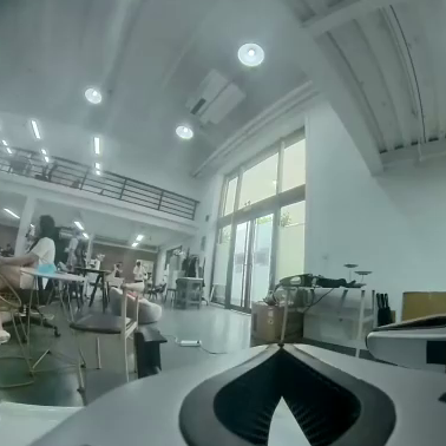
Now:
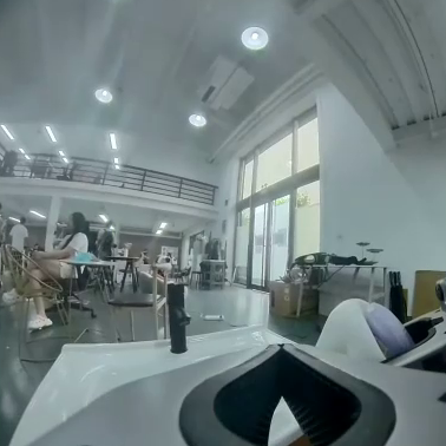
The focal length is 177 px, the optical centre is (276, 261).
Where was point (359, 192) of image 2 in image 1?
[345, 214]
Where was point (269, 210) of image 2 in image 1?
[251, 228]
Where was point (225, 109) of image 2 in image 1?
[214, 123]
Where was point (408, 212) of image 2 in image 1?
[395, 234]
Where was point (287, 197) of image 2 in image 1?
[270, 216]
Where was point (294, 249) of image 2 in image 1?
[276, 269]
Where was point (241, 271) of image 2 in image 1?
[219, 290]
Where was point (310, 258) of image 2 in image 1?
[296, 280]
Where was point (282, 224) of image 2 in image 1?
[264, 243]
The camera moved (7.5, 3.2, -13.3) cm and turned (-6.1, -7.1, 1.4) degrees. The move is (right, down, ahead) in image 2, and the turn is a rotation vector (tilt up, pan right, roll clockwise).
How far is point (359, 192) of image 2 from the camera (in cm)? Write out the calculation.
Same point in image 1: (345, 214)
Lens distortion: too large to triangulate
Depth by eye ≈ 238.5 cm
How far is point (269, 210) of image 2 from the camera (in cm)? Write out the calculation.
Same point in image 1: (251, 228)
Lens distortion: small
With the camera's turn undone = (251, 228) rotated by (6.1, 7.1, -1.4) degrees = (272, 209)
Parallax in x = 272 - 269 = 3 px, too small to triangulate
Depth by eye ≈ 435.0 cm
